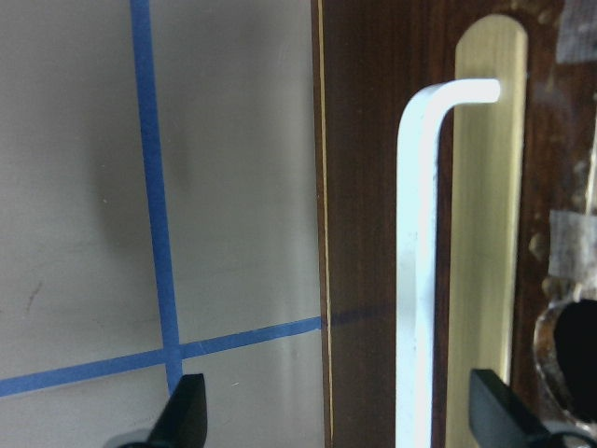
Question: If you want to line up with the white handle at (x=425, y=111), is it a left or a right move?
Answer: Aligning the TCP with the white handle at (x=425, y=111) requires a shift to the right.

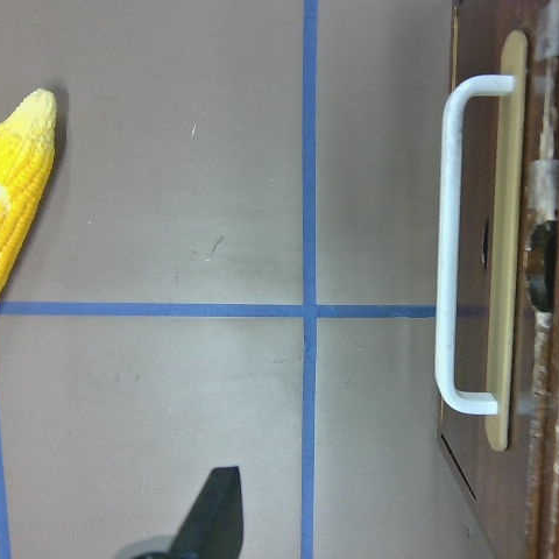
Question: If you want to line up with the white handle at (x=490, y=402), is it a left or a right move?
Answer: Aligning the TCP with the white handle at (x=490, y=402) requires a shift to the right.

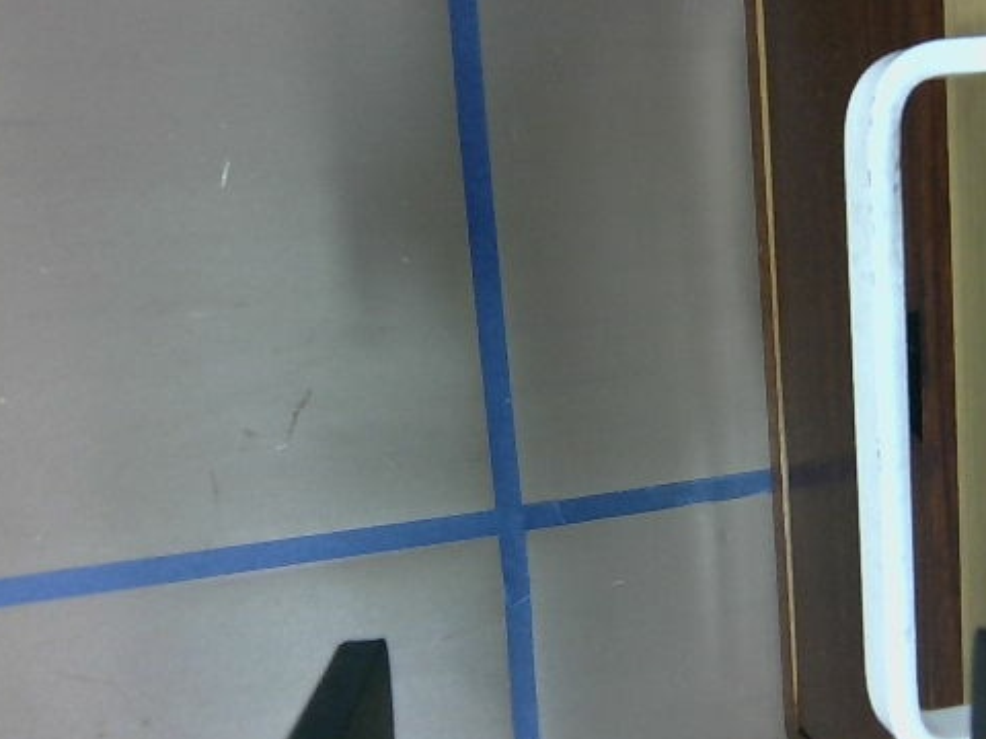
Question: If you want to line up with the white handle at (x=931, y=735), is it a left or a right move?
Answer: Aligning the TCP with the white handle at (x=931, y=735) requires a shift to the right.

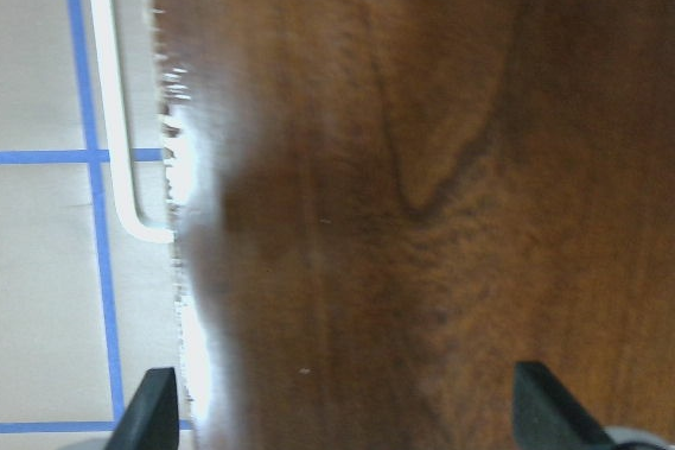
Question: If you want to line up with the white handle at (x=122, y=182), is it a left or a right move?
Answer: Aligning the TCP with the white handle at (x=122, y=182) requires a shift to the left.

